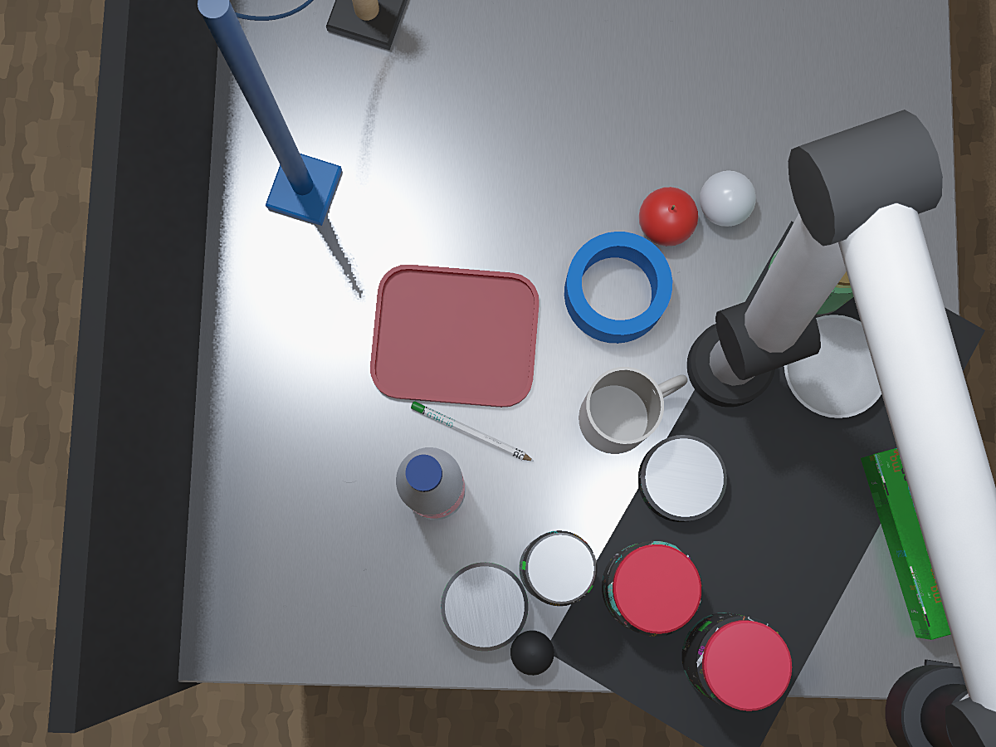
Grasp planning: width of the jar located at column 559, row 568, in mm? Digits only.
66

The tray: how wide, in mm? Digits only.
167

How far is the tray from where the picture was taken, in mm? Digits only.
1276

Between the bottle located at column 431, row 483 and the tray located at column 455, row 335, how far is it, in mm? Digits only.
283

